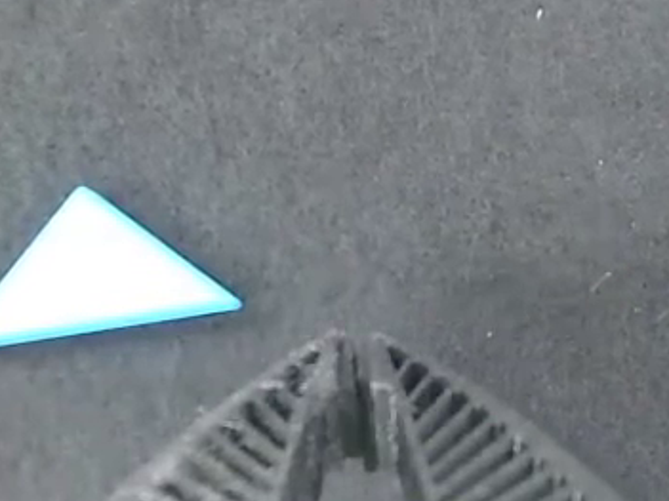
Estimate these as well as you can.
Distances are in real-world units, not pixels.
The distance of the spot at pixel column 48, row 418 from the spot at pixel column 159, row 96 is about 6.1 cm.
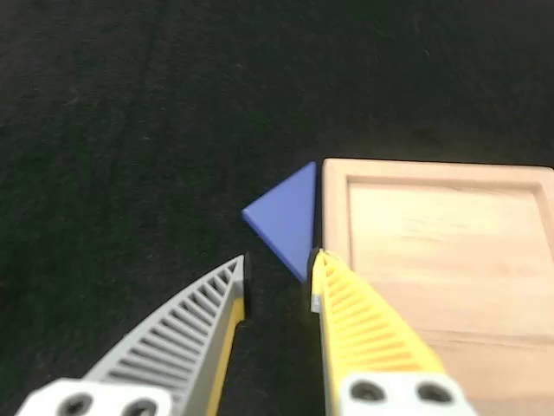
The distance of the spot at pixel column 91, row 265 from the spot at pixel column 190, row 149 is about 7.7 cm.
